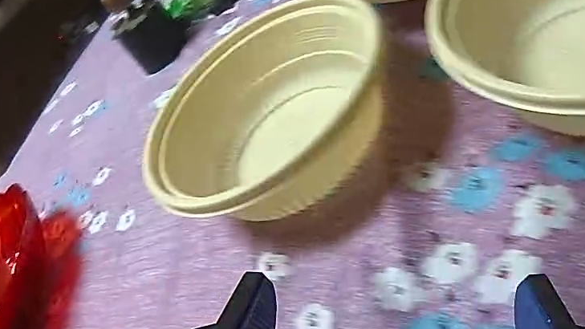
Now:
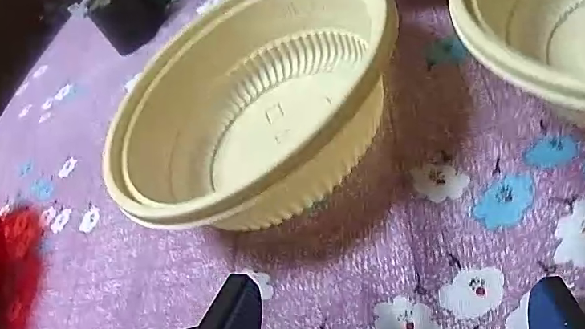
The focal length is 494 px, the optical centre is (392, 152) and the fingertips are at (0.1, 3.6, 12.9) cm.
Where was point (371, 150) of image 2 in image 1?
[368, 151]
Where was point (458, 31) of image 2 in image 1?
[437, 53]
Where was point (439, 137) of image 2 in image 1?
[425, 139]
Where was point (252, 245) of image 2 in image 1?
[271, 232]
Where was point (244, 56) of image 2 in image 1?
[261, 75]
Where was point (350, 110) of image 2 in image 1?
[351, 117]
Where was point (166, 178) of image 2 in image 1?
[197, 177]
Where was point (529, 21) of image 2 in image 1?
[501, 39]
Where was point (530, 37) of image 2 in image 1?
[501, 53]
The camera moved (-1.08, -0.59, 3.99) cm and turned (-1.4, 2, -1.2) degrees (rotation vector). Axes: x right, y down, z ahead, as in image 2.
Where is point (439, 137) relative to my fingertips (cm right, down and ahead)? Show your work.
In image 1: (425, 139)
Lens distortion: small
Without the rotation = (425, 139) rotated by (1.4, -2, 1.2) degrees = (408, 127)
Shift in x = 408 - 439 = -31 px
Pixels from centre = 408 - 392 = 16 px
Depth = (focal length * move right - pixels from centre * move ahead) / shift = (494 * (-1.08) - 16 * 3.99) / (-31) = (-533.52 - 63.84) / (-31) = -597.36 / (-31) = 19.3 cm
Right of the camera = (x - centre x) * depth / focal length = (439 - 392) * 19.3 / 494 = 1.8 cm
Down from the camera = (y - centre y) * depth / focal length = (137 - 152) * 19.3 / 494 = -0.6 cm
From the fingertips = (right, down, depth) - fingertips = (1.8, -0.6, 19.3) - (0.1, 3.6, 12.9) = (1.7, -4.2, 6.4) cm
Between the fingers? no
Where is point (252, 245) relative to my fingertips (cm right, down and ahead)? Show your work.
In image 1: (271, 232)
Lens distortion: small
Without the rotation = (271, 232) rotated by (1.4, -2, 1.2) degrees = (251, 218)
Shift in y = 218 - 245 = -27 px
Pixels from centre = 218 - 152 = 66 px
Depth = (focal length * move down - pixels from centre * move ahead) / shift = (494 * (-0.59) - 66 * 3.99) / (-27) = (-291.46 - 263.34) / (-27) = -554.8 / (-27) = 20.5 cm
Right of the camera: about -6.1 cm
Down from the camera: about 4.0 cm
From the fingertips = (right, down, depth) - fingertips = (-6.1, 4.0, 20.5) - (0.1, 3.6, 12.9) = (-6.2, 0.4, 7.6) cm
Between the fingers? no
